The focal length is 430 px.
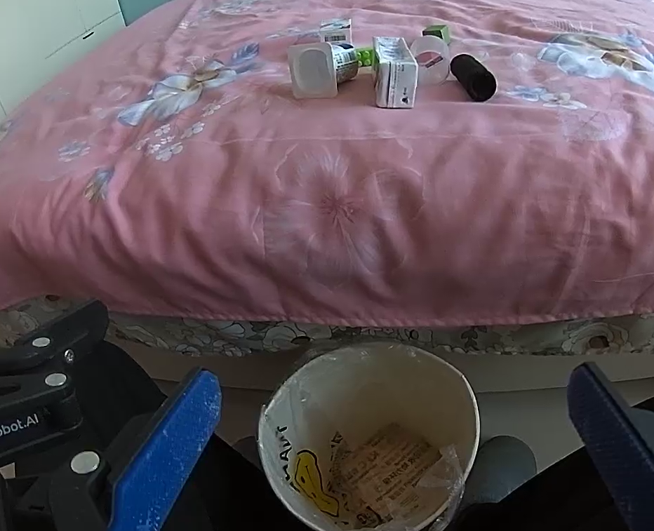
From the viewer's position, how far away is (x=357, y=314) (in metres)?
0.418

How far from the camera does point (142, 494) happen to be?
0.073 meters

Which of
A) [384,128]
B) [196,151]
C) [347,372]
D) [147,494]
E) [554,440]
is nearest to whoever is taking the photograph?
[147,494]

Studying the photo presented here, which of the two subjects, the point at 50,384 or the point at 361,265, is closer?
the point at 50,384

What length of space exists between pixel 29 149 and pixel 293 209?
0.575 metres

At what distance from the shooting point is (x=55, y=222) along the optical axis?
437 mm

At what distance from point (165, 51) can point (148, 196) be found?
0.564m

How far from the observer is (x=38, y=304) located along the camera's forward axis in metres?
0.553

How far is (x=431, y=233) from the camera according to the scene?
35.3cm

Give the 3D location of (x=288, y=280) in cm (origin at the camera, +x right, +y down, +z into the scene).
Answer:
(-3.7, 1.4, 40.2)

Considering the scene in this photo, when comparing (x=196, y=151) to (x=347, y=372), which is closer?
(x=196, y=151)

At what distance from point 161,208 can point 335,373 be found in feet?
0.970

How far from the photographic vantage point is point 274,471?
0.454 metres

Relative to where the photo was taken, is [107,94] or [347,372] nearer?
[347,372]

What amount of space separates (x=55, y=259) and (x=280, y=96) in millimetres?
336

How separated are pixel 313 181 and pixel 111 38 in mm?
1281

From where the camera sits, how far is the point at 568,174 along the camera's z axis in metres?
0.316

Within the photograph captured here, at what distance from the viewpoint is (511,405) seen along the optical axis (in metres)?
0.706

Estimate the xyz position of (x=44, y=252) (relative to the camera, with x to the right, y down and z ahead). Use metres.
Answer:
(-0.349, -0.013, 0.444)

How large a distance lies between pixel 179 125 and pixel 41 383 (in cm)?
43.3

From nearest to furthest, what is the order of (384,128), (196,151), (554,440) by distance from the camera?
(384,128) → (196,151) → (554,440)

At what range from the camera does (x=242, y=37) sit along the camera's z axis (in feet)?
2.378

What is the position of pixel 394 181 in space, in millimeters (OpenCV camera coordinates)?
(56, -71, 355)
